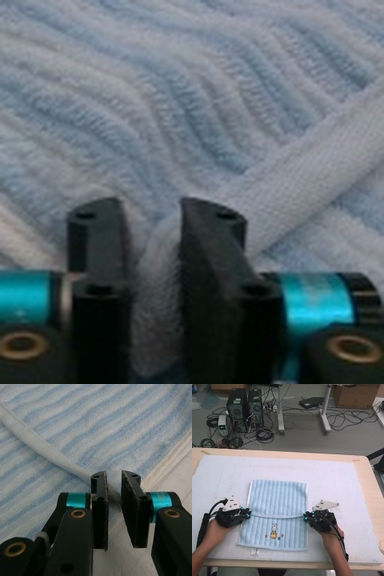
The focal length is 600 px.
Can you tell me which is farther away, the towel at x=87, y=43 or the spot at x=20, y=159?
the towel at x=87, y=43
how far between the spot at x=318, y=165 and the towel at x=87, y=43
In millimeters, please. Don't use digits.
sixty-five millimetres
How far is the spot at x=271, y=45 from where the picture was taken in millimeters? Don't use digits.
one hundred fifty-four millimetres
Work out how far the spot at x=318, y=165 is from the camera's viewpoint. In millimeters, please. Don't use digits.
one hundred eighteen millimetres
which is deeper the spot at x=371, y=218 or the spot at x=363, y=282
the spot at x=371, y=218
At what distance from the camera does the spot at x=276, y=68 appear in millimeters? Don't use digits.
one hundred fifty millimetres
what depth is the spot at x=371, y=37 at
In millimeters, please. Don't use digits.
one hundred sixty-two millimetres
